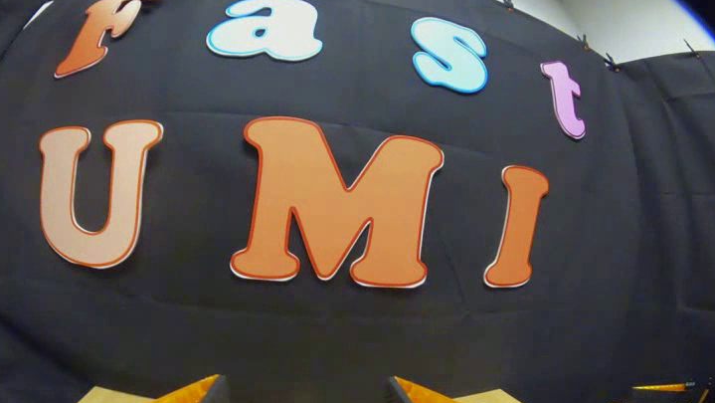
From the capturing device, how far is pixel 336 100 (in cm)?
39.5

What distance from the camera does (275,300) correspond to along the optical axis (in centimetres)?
39.3

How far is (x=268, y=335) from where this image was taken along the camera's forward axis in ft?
1.298

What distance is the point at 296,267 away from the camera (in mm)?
389

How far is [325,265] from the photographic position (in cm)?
38.5

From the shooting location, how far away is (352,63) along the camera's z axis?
391 mm

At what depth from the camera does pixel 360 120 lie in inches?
15.76

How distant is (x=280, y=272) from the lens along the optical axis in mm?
389
